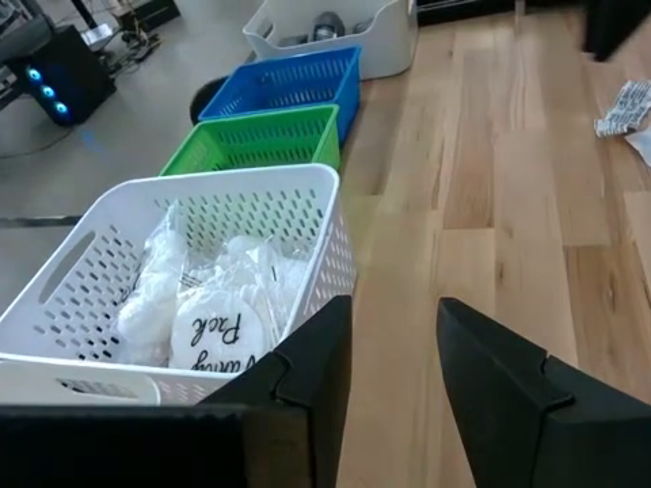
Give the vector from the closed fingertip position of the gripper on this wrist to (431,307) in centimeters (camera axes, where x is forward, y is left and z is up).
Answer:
(17.6, -5.2, -2.2)

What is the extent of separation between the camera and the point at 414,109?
455 mm

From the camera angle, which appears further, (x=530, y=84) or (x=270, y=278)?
(x=530, y=84)

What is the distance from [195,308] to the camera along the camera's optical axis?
0.27 meters

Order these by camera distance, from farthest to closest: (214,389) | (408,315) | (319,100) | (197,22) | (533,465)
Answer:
(197,22) > (319,100) > (408,315) > (214,389) > (533,465)

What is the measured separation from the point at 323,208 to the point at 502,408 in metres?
0.24

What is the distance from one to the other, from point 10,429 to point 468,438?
0.08 m

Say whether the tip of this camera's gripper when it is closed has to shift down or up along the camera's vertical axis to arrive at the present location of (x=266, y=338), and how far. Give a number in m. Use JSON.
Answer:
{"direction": "down", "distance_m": 0.035}

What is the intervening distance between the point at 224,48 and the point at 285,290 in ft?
12.06

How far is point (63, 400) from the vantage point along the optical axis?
0.879 ft

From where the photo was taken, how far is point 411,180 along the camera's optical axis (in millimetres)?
378

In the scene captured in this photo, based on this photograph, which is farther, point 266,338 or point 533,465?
point 266,338

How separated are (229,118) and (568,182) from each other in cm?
30.8

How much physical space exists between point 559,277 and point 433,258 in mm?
84

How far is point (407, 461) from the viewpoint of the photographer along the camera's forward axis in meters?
0.23

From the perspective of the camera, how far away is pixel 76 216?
2326mm

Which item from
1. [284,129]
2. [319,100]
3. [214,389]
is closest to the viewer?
[214,389]

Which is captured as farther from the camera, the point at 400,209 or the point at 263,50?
the point at 263,50

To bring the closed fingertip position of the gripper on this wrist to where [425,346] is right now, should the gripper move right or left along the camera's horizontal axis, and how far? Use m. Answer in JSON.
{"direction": "right", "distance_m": 0.043}

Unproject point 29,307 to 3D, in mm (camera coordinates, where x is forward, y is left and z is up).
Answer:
(283, 183, -39)

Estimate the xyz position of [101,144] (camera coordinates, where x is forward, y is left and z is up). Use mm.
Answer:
(2883, 1415, 631)

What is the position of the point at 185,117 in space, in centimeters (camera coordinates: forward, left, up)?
(278.0, 86.0, 78.2)

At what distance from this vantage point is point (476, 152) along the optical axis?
0.38 m

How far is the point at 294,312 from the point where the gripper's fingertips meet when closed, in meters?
0.10

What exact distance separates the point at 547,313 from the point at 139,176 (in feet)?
8.08

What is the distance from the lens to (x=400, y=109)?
1.518 feet

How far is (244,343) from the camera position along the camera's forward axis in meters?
0.26
